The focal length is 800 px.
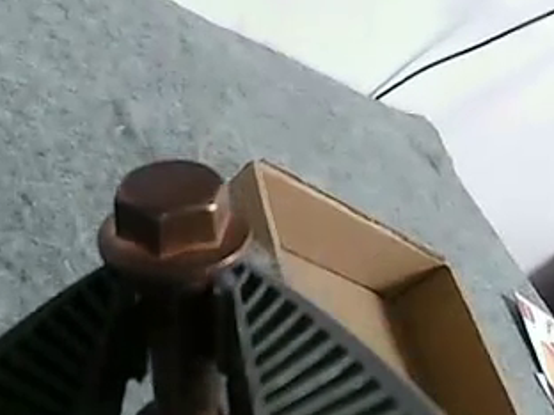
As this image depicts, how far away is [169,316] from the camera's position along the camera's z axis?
11.5 centimetres

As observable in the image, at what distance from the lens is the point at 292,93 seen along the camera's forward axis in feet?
1.576

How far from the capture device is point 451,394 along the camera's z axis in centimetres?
40.7

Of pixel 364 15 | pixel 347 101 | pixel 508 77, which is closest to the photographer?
pixel 347 101

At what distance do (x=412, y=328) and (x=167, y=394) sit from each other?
0.324 meters

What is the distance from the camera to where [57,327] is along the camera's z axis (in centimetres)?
10.8

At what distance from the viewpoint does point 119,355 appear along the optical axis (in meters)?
0.111

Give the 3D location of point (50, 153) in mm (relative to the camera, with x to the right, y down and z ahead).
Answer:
(-84, -20, 291)

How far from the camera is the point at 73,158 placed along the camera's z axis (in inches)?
11.77

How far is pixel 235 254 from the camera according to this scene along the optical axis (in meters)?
0.115

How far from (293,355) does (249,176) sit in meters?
0.252

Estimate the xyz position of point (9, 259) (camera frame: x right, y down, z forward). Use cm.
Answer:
(-8.5, 1.7, 24.9)

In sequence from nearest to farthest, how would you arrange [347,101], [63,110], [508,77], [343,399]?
[343,399]
[63,110]
[347,101]
[508,77]

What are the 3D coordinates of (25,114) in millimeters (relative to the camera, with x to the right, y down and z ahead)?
(-95, -35, 295)

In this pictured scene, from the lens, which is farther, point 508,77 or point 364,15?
point 508,77

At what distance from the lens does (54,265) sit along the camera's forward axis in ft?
0.855

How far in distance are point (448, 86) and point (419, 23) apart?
8.3 centimetres

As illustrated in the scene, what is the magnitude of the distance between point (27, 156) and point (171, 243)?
187mm

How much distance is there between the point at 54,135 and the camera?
299 millimetres

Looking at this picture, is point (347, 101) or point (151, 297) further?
point (347, 101)

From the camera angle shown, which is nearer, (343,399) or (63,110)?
(343,399)

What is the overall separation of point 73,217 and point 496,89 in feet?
1.875
